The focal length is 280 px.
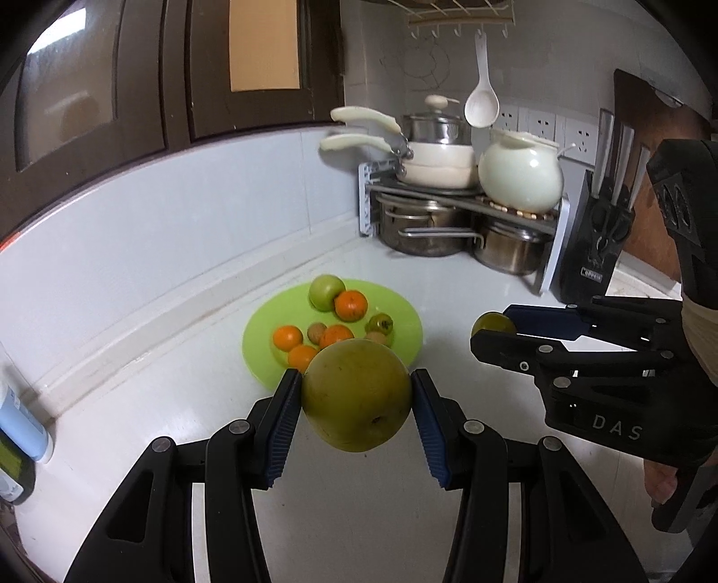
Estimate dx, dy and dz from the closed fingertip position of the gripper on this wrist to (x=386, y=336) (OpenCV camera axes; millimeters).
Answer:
(37, 4, 201)

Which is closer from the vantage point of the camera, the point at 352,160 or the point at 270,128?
the point at 270,128

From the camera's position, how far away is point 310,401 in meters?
0.103

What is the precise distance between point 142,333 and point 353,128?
0.555 m

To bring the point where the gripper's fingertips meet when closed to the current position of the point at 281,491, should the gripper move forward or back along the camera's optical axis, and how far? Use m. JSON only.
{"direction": "forward", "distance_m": 0.061}

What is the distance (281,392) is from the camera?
0.098m

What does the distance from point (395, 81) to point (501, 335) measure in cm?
60.5

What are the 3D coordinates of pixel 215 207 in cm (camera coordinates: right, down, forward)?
(-21.1, -14.5, 35.9)

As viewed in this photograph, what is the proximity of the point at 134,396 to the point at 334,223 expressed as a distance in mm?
487

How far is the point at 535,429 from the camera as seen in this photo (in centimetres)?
21.9

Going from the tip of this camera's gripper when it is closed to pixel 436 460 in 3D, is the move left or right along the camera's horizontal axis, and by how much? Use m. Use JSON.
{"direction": "right", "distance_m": 0.026}

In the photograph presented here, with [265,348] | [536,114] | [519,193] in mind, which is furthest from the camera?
[536,114]

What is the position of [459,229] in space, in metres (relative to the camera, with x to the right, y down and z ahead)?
(0.192, -0.138, 0.475)

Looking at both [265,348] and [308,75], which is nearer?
[265,348]

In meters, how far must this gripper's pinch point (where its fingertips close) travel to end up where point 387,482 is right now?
0.138

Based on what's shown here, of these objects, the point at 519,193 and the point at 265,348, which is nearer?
the point at 265,348

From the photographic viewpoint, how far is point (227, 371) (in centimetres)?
30.6

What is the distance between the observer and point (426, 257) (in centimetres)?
53.0

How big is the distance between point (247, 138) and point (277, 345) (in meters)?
0.318

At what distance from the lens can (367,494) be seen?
0.190 metres

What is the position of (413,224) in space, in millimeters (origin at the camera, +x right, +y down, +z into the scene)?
(105, -146, 480)

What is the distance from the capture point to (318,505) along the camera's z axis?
182 mm

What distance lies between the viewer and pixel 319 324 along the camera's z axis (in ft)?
1.082

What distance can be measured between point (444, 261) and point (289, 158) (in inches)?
13.60

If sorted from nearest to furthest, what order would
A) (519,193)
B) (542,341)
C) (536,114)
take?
(542,341)
(519,193)
(536,114)

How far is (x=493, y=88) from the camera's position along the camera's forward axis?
1.367 feet

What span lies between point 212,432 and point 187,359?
130 mm
